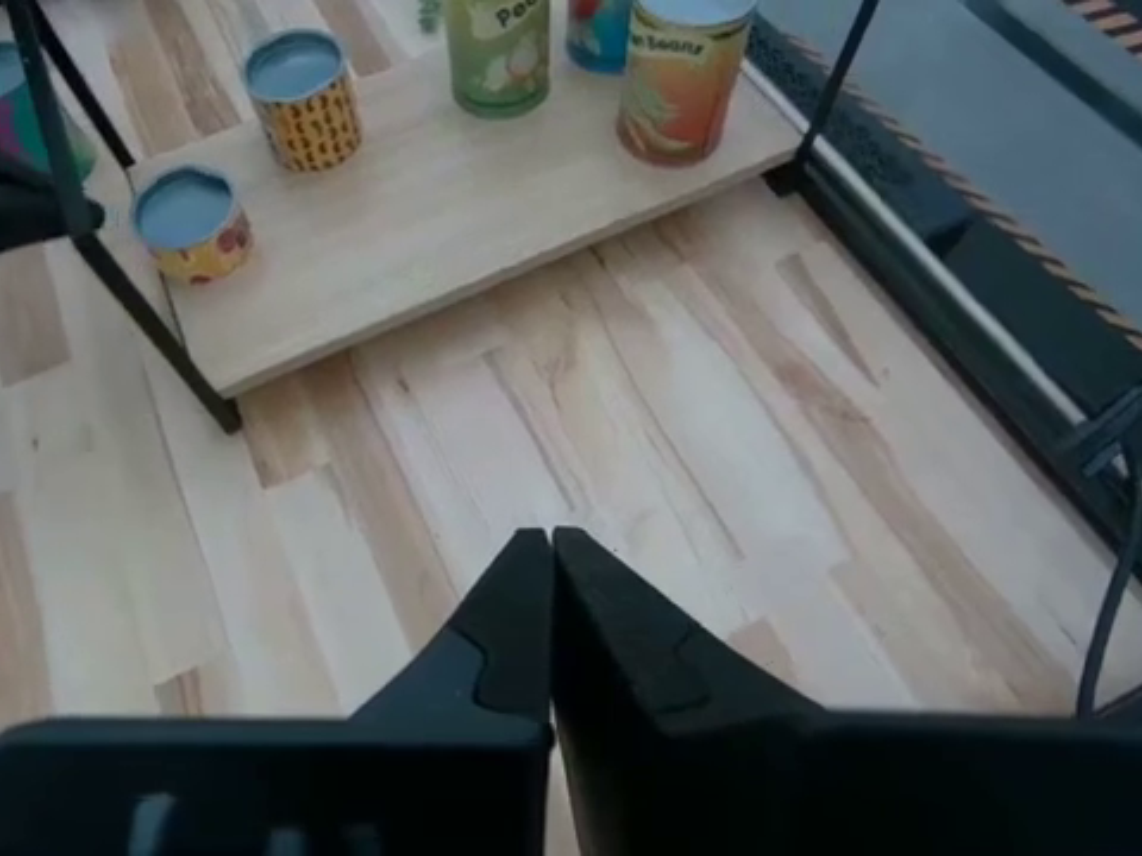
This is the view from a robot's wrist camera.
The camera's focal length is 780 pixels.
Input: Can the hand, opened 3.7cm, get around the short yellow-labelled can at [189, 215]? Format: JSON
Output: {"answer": false}
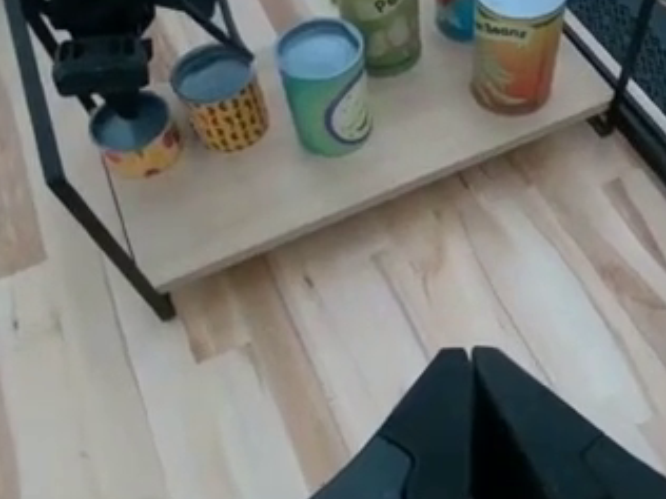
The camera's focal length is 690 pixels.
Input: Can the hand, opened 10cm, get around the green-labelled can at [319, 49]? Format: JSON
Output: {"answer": true}
